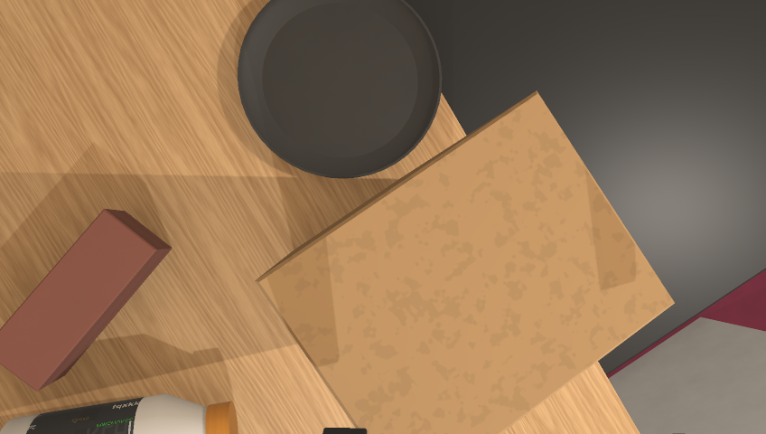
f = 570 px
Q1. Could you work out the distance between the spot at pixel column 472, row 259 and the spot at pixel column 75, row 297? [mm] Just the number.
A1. 266

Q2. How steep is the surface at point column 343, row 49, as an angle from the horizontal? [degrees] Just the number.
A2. 0

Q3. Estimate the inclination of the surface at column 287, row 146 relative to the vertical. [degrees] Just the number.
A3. 63

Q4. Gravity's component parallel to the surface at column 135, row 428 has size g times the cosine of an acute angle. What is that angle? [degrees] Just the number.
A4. 54

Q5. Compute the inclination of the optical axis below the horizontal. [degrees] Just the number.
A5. 83

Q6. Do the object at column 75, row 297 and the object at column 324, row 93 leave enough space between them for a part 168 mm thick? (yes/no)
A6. no

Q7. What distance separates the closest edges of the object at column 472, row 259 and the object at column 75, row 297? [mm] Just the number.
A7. 75

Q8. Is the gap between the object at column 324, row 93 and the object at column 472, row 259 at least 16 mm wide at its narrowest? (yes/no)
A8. no

